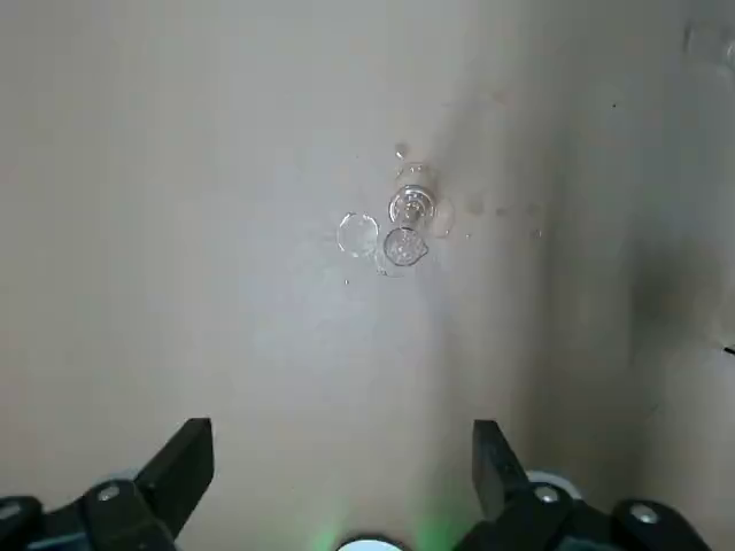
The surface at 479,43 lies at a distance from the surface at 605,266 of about 12.2 inches.
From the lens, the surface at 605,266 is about 21.8 inches away.
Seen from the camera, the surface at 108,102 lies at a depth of 22.3 inches.
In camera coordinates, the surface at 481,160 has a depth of 21.1 inches.
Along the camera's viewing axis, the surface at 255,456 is 27.3 inches out.
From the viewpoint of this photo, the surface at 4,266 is 25.7 inches away.
